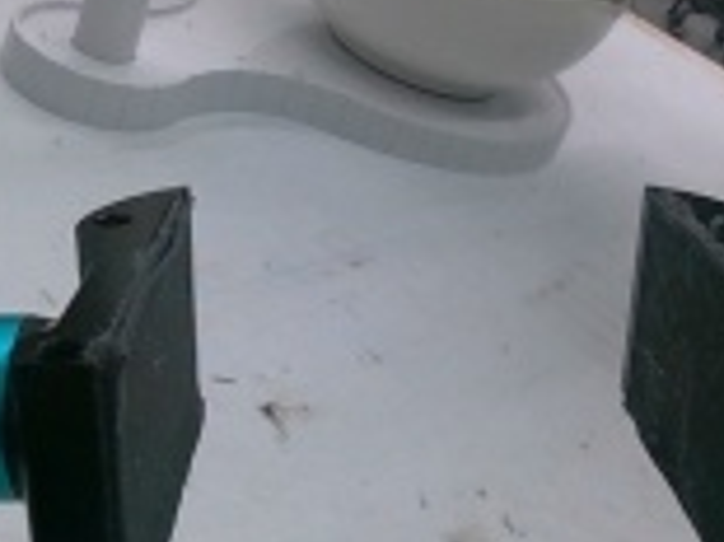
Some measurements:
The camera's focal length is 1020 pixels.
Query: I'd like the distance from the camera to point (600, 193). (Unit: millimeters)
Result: Depth: 410 millimeters.
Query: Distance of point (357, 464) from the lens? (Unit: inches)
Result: Estimated at 8.9 inches.
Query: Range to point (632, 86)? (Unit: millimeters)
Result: Estimated at 550 millimeters.
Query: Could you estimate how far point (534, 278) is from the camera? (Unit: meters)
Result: That's 0.331 meters.
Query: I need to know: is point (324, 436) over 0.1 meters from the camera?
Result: Yes.
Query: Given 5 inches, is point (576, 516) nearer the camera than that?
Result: No.
